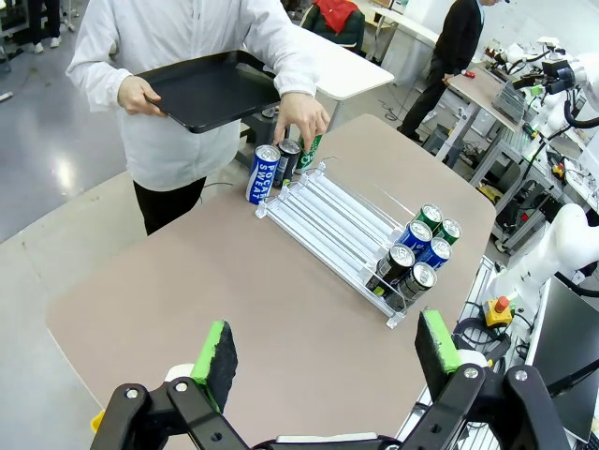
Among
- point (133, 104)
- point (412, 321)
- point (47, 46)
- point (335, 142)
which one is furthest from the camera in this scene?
point (47, 46)

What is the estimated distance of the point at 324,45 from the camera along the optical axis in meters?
1.58

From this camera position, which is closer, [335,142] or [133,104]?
[133,104]

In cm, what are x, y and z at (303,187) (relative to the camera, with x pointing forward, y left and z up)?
(81.7, -1.1, 10.0)

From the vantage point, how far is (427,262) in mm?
633

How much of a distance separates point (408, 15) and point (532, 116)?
79.95 inches

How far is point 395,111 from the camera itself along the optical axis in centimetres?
332.5

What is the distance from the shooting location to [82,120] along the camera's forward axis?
2014 millimetres

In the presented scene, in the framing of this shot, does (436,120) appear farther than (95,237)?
Yes

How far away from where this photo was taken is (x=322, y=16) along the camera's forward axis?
8.137ft

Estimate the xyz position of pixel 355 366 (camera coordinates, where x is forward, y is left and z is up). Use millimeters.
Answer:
(577, -102, -248)

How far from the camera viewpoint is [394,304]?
64.8 cm

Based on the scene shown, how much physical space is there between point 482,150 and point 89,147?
12.239ft

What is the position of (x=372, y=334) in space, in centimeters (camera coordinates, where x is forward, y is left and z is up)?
(62.6, -14.1, -20.2)

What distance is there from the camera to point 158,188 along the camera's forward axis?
89.5cm

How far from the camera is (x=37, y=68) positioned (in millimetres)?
2285

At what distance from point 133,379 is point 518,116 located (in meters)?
2.63

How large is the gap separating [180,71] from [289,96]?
0.850ft

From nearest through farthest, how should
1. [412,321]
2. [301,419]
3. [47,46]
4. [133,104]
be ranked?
[301,419]
[133,104]
[412,321]
[47,46]

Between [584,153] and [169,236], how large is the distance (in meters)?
2.72

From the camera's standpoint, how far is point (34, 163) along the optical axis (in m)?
1.67

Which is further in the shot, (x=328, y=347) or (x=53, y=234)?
(x=53, y=234)

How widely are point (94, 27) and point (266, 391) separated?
2.558 feet
